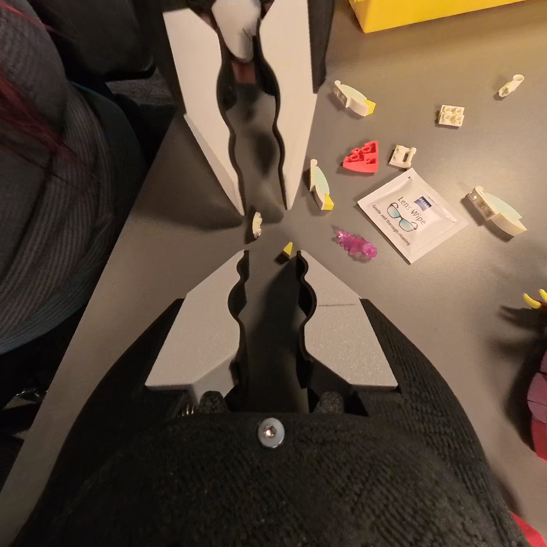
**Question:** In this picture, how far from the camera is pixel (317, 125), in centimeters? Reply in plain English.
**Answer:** In this image, the depth of pixel (317, 125) is roughly 19.0 cm.

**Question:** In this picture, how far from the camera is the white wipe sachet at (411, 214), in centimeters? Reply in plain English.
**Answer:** In this image, the depth of the white wipe sachet at (411, 214) is roughly 15.7 cm.

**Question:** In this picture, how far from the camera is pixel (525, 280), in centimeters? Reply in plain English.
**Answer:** In this image, the depth of pixel (525, 280) is roughly 14.0 cm.

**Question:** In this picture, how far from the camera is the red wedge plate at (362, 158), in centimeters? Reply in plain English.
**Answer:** In this image, the depth of the red wedge plate at (362, 158) is roughly 17.1 cm.

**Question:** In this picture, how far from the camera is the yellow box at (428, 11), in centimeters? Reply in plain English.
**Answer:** In this image, the depth of the yellow box at (428, 11) is roughly 20.8 cm.

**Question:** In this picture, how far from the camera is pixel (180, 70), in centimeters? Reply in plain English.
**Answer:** In this image, the depth of pixel (180, 70) is roughly 11.9 cm.

